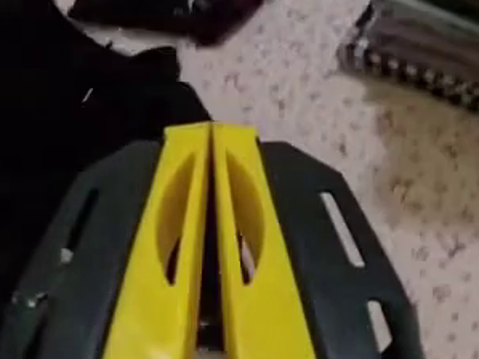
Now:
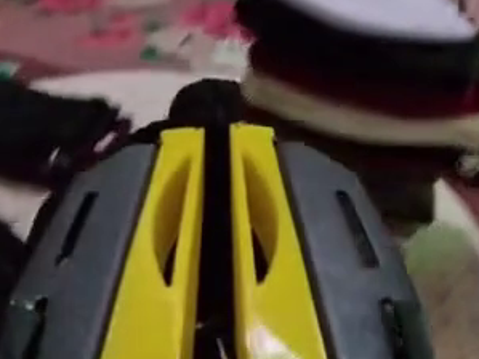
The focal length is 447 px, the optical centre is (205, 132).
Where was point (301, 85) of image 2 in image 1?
out of view
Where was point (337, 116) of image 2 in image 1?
out of view
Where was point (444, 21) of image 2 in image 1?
out of view
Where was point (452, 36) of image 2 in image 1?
out of view
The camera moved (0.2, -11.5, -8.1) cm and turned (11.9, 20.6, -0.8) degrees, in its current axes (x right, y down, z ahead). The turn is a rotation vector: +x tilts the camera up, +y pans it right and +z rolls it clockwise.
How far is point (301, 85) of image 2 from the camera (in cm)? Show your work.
In image 1: out of view, so can't triangulate
Depth by eye ≈ 57.1 cm
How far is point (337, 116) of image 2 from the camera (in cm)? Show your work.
In image 1: out of view, so can't triangulate
Depth by eye ≈ 57.3 cm
